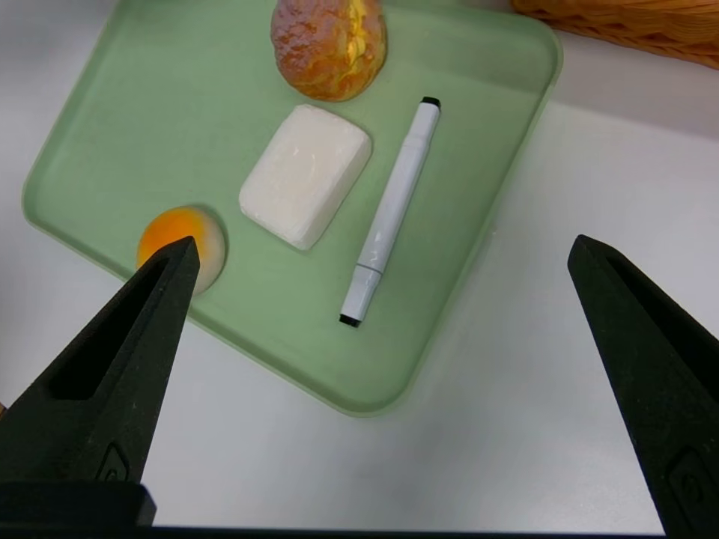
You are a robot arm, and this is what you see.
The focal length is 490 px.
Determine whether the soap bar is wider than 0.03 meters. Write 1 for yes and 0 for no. 1
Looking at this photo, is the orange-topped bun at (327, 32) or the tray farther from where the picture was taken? In terms of distance to the camera, between the orange-topped bun at (327, 32) and the tray the larger belongs to the tray.
